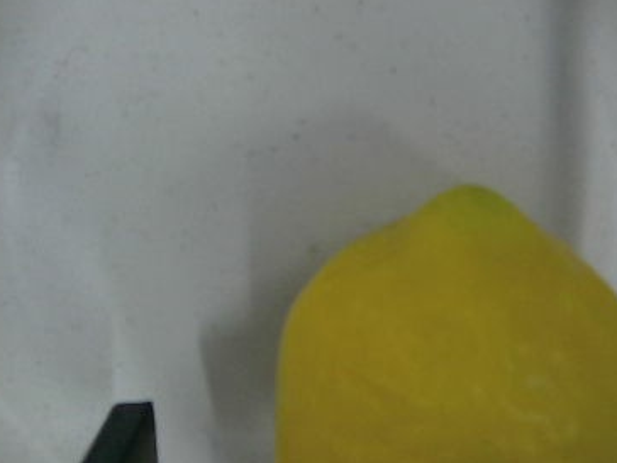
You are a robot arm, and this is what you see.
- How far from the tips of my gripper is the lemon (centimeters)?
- Approx. 6.9 centimeters
